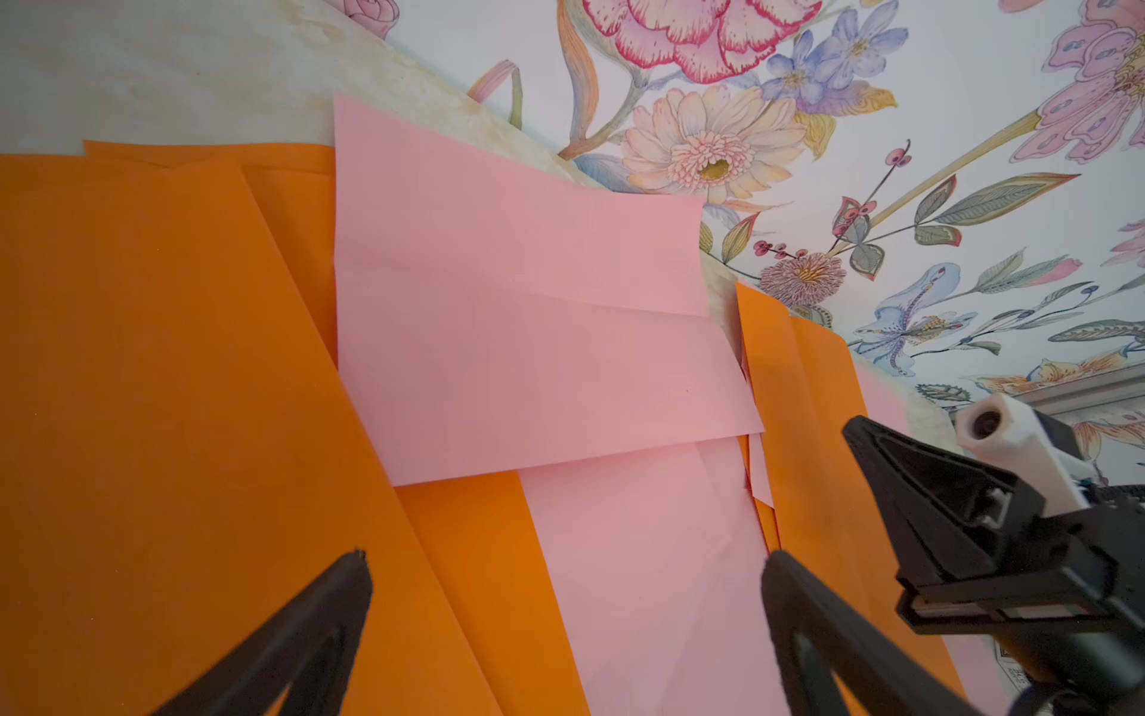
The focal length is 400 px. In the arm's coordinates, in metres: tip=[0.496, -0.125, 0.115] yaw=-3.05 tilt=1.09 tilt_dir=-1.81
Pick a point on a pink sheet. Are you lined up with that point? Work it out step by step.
Pink sheet: pixel (646, 520)
Going straight down, the gripper lands at: (445, 585)
Error right in the image ≈ 0.114 m
Error up in the image ≈ 0.033 m
Image right, in the arm's axes = (cos(yaw), sin(yaw)) = (cos(-3.05), sin(-3.05)) = (-0.996, -0.091)
Image up, in the arm's axes = (-sin(yaw), cos(yaw)) = (0.091, -0.996)
Move = error right × image right + error up × image up = 0.114 × (-0.996, -0.091) + 0.033 × (0.091, -0.996) = (-0.111, -0.043) m
Target = tip + move = (0.496, -0.125) + (-0.111, -0.043) = (0.385, -0.168) m
Distance to move = √((-0.111)² + (-0.043)²) = 0.119 m
Lined up (within 0.02 m)? 0.119 ≥ 0.02, so no
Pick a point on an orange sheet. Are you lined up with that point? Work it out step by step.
Orange sheet: pixel (192, 478)
Going straight down, the gripper lands at: (445, 585)
Error right in the image ≈ -0.091 m
Error up in the image ≈ 0.029 m
Image right, in the arm's axes = (cos(yaw), sin(yaw)) = (cos(-3.05), sin(-3.05)) = (-0.996, -0.091)
Image up, in the arm's axes = (-sin(yaw), cos(yaw)) = (0.091, -0.996)
Move = error right × image right + error up × image up = -0.091 × (-0.996, -0.091) + 0.029 × (0.091, -0.996) = (0.093, -0.021) m
Target = tip + move = (0.496, -0.125) + (0.093, -0.021) = (0.589, -0.146) m
Distance to move = √(0.093² + (-0.021)²) = 0.095 m
Lined up (within 0.02 m)? 0.095 ≥ 0.02, so no
